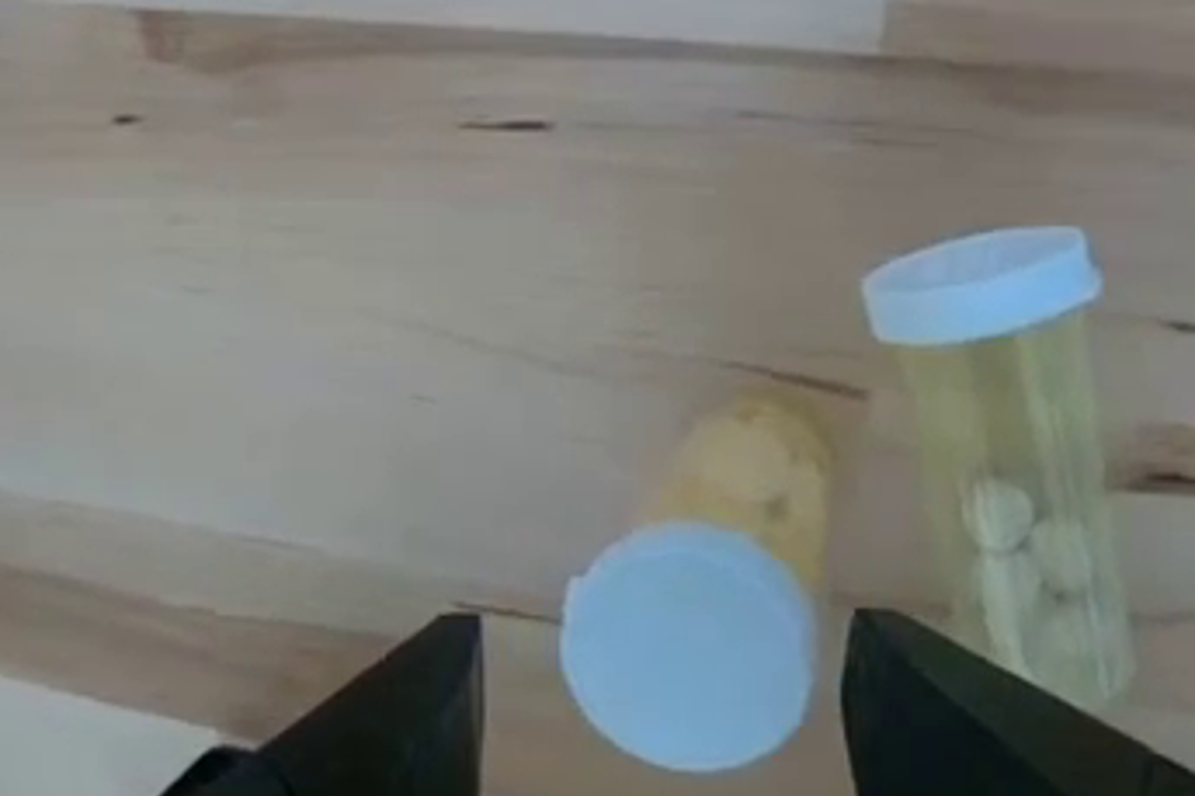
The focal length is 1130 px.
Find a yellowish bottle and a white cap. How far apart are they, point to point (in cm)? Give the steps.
Yellowish bottle: pixel (977, 304), depth ~ 13.5 cm
White cap: pixel (682, 606), depth ~ 11.6 cm
Gap in the image plane ~ 5.0 cm
Depth gap = 13.5 - 11.6 = 1.9 cm
Straight-line distance = sqrt(gap in the image plane**2 + depth gap**2) = sqrt(5.0**2 + 1.9**2) = 5.3 cm
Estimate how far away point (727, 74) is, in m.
0.154
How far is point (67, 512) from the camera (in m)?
0.211
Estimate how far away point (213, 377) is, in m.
0.192
